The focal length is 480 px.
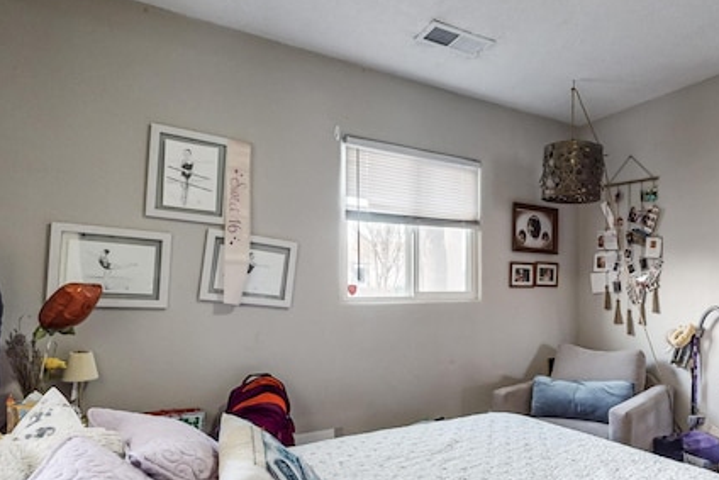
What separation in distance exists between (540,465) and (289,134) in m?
2.15

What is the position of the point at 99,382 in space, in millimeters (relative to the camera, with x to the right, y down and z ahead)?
(-1163, 661, 2354)

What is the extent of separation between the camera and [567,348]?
337cm

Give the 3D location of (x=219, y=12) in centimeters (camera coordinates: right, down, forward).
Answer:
(-66, -111, 265)

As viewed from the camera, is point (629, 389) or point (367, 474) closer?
point (367, 474)

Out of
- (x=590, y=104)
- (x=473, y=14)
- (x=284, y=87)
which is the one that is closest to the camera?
(x=473, y=14)

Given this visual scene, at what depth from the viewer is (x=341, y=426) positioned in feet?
9.22

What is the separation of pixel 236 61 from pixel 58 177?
103cm

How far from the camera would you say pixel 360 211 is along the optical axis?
3064 mm

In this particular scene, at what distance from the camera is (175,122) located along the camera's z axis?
2.63 metres

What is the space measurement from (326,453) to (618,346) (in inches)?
103

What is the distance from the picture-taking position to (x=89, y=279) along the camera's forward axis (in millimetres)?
2389

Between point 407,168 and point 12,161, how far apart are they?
2006mm

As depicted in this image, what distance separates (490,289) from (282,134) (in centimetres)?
175

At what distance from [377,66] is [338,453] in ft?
7.53

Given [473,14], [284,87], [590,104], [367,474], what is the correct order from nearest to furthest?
[367,474]
[473,14]
[284,87]
[590,104]

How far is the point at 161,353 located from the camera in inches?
97.4

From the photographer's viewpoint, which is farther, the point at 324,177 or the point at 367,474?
the point at 324,177

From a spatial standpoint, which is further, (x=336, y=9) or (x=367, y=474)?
(x=336, y=9)

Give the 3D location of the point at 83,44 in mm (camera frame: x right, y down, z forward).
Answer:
(-1216, -866, 2503)

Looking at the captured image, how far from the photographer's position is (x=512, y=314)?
3.47 metres

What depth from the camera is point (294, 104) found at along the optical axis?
9.53ft

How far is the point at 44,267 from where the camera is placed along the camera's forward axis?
2342 millimetres
